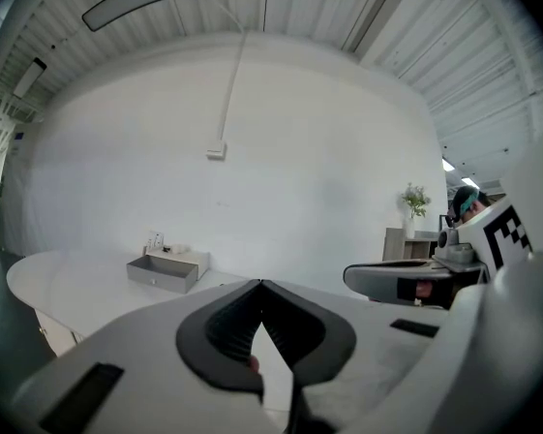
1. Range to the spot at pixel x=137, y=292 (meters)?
0.323 m
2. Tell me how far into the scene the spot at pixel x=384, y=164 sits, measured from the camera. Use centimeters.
78.6 cm
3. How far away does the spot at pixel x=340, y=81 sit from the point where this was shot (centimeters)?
76.2 cm
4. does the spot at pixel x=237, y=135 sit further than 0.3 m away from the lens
yes
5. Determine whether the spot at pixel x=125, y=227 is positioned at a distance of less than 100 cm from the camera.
yes
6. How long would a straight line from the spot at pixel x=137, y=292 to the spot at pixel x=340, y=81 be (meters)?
1.568 m
